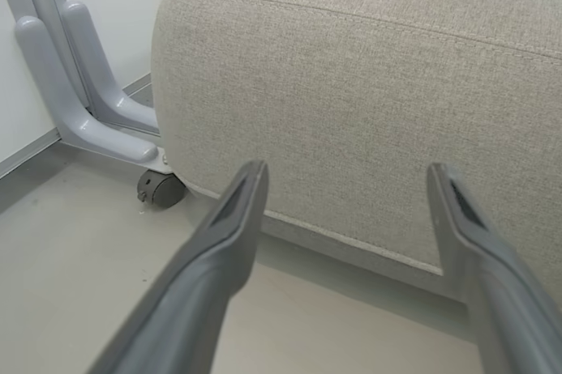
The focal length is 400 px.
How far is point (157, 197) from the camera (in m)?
0.52
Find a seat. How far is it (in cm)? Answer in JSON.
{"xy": [465, 85], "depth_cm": 27.1}
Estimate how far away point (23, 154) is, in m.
0.51
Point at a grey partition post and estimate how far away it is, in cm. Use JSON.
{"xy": [75, 85], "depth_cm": 53.9}
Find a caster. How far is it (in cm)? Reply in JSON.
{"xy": [160, 189], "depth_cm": 52.0}
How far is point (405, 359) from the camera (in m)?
0.40
